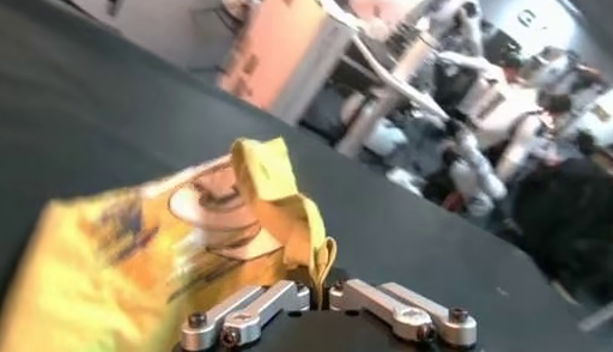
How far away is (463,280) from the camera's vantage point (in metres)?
0.604

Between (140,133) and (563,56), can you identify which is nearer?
(140,133)

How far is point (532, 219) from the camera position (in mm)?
3316

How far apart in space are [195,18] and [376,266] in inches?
122.19

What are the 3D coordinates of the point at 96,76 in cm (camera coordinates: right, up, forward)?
(-23.1, 10.9, 42.6)

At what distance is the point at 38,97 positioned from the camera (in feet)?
1.161

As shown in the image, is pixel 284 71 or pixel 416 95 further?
pixel 416 95

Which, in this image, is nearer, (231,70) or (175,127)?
(175,127)

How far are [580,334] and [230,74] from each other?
1570mm

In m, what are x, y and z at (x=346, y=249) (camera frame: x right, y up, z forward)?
(0.048, -0.089, 0.476)

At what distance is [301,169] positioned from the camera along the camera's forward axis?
551mm

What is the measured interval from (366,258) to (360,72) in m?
3.682

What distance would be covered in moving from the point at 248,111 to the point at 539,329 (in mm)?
582

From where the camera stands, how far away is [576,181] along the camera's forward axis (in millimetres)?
3063

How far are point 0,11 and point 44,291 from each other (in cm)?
34.6

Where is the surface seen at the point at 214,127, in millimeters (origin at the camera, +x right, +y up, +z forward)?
(-116, 61, 494)

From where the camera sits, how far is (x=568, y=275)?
11.010 feet

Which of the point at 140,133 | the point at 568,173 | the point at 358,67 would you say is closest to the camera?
the point at 140,133

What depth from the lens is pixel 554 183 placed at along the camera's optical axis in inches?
125.29

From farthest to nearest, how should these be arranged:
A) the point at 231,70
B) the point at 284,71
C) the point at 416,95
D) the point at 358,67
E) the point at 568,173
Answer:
the point at 358,67 > the point at 568,173 > the point at 231,70 > the point at 416,95 > the point at 284,71

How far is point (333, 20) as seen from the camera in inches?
45.38

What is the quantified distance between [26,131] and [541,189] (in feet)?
12.020

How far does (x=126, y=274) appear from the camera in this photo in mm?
256
